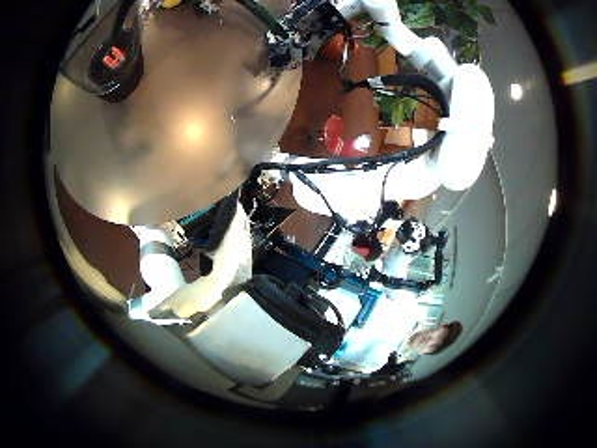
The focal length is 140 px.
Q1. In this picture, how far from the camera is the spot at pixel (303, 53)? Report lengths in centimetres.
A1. 36.2 cm

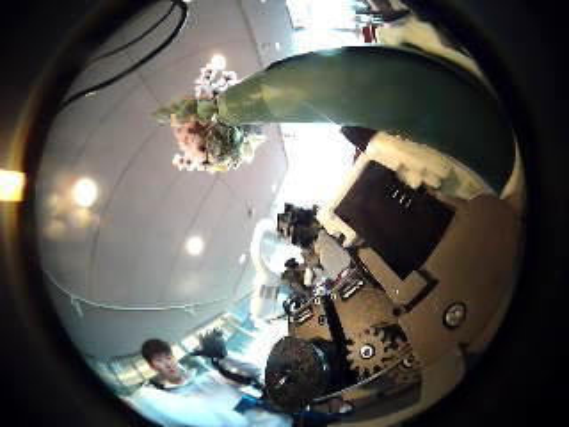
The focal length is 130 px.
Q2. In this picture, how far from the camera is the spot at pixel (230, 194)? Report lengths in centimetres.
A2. 229.6 cm

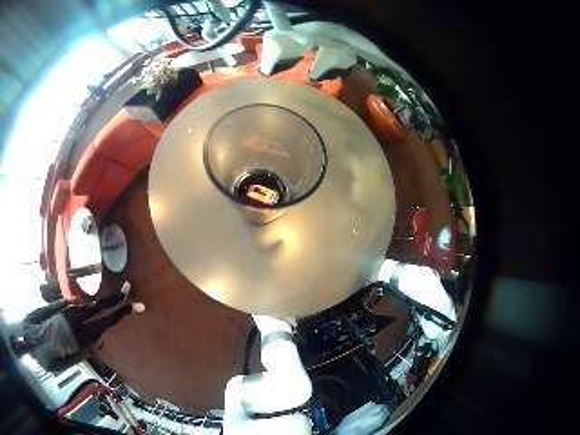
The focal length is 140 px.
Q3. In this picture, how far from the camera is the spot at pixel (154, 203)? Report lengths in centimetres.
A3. 39.2 cm

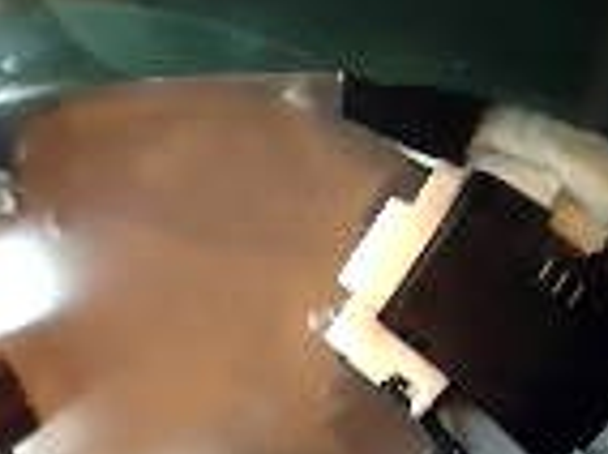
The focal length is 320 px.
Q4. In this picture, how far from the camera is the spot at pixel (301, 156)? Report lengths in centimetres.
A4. 8.3 cm

